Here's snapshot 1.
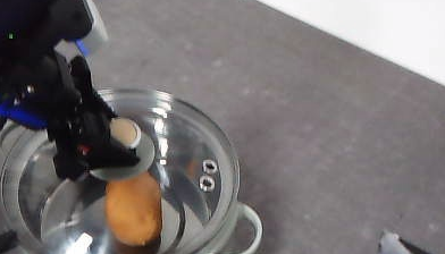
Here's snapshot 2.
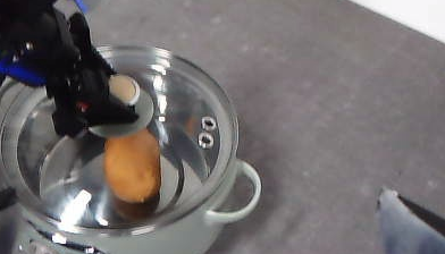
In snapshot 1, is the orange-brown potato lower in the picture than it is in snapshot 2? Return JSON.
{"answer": "yes"}
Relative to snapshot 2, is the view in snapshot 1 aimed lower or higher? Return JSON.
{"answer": "higher"}
